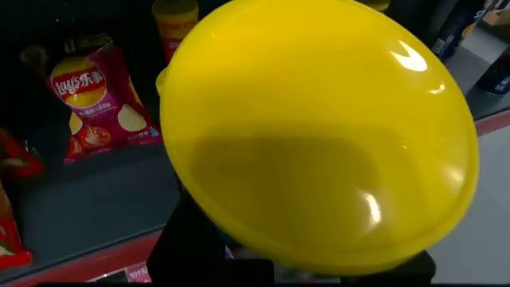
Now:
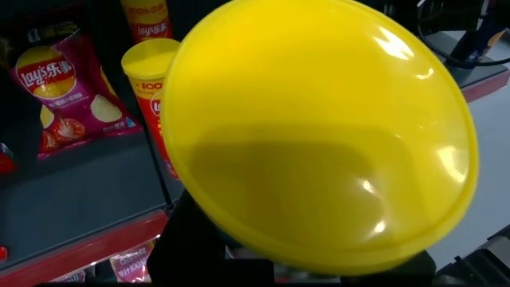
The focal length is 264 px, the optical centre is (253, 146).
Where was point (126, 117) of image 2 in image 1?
[150, 127]
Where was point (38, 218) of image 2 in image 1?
[63, 224]
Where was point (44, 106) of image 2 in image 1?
[74, 113]
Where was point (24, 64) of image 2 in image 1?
[59, 73]
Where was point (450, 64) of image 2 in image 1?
[480, 87]
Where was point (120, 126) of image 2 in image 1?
[144, 135]
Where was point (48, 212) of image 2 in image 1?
[72, 218]
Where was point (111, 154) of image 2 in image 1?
[134, 163]
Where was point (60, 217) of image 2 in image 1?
[83, 224]
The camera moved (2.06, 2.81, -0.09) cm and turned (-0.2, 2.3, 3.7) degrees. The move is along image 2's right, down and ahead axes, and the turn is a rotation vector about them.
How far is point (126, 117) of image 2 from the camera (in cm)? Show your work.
In image 1: (150, 127)
Lens distortion: small
With the camera's turn undone = (150, 127) rotated by (0.2, -2.3, -3.7) degrees = (137, 133)
Shift in y = 133 - 117 = 16 px
Pixels from centre = 133 - 146 = -13 px
Depth = (focal length × move down - pixels from centre × move ahead) / shift = (264 × 2.81 - (-13) × (-0.09)) / 16 = (741.84 - 1.17) / 16 = 740.67 / 16 = 46.3 cm
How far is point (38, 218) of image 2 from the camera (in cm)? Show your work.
In image 1: (63, 224)
Lens distortion: small
With the camera's turn undone = (63, 224) rotated by (0.2, -2.3, -3.7) degrees = (52, 238)
Shift in y = 238 - 218 = 20 px
Pixels from centre = 238 - 146 = 92 px
Depth = (focal length × move down - pixels from centre × move ahead) / shift = (264 × 2.81 - 92 × (-0.09)) / 20 = (741.84 - (-8.28)) / 20 = 750.12 / 20 = 37.5 cm
